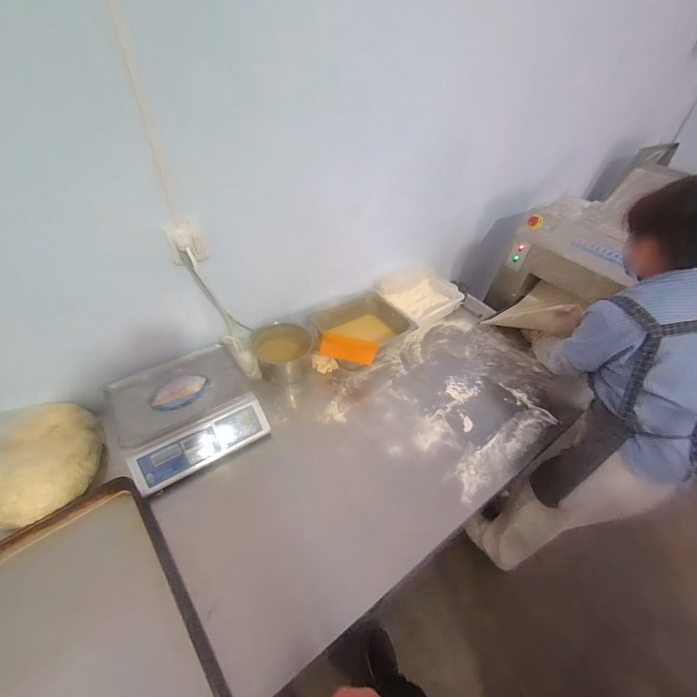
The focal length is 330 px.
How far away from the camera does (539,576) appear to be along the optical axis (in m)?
1.398

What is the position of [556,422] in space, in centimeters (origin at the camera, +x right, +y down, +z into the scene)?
(66.3, 23.5, 103.7)

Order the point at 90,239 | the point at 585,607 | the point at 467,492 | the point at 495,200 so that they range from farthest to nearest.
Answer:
1. the point at 495,200
2. the point at 585,607
3. the point at 467,492
4. the point at 90,239

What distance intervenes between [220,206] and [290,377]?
1.799 feet

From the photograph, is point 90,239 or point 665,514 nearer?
point 90,239

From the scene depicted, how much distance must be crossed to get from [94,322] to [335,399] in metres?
0.662

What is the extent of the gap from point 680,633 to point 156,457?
2022mm

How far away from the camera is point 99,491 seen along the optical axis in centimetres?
77.4

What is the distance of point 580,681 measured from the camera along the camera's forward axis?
1243mm

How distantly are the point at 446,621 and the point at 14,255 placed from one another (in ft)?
5.792

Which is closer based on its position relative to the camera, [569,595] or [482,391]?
[482,391]

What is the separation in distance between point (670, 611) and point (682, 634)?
74 millimetres

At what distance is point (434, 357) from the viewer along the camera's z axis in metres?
1.220

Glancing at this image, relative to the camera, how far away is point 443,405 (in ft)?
3.456

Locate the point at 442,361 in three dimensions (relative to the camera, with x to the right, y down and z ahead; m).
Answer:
(0.352, 0.047, 1.213)

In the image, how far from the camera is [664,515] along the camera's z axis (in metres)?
1.433

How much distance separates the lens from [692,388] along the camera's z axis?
29.74 inches

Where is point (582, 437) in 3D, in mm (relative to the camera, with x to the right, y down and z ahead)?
(707, 269, 983)

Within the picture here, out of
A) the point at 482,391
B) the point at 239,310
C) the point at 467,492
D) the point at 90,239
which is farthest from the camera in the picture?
the point at 482,391

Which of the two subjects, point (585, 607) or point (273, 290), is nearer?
point (273, 290)

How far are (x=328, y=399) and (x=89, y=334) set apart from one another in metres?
0.639

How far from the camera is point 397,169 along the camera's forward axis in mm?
1479

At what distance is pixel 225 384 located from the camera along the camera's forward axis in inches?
35.57
